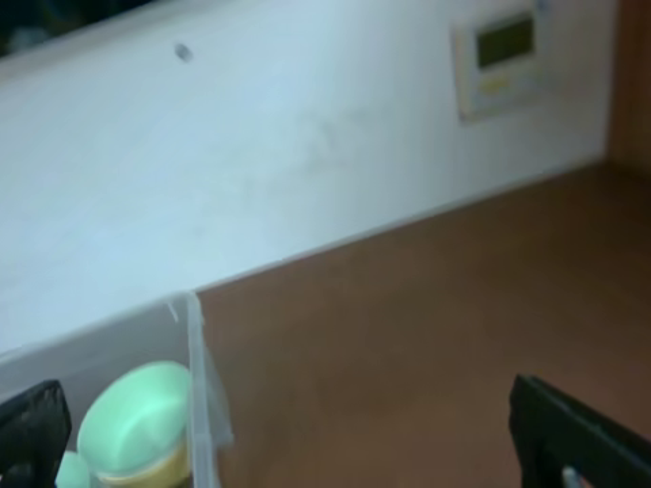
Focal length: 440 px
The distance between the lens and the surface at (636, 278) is 50.1 centimeters.
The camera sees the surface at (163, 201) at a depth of 61.4 centimeters.
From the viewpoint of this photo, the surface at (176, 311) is 43.2 centimeters away.
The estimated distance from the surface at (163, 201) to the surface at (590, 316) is 53.7 centimeters.
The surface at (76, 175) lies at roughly 57.0 centimeters from the camera.
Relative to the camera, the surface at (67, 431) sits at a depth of 9.2 centimeters.
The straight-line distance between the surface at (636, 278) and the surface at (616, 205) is 15.6 centimeters.
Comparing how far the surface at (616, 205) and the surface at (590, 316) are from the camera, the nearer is the surface at (590, 316).
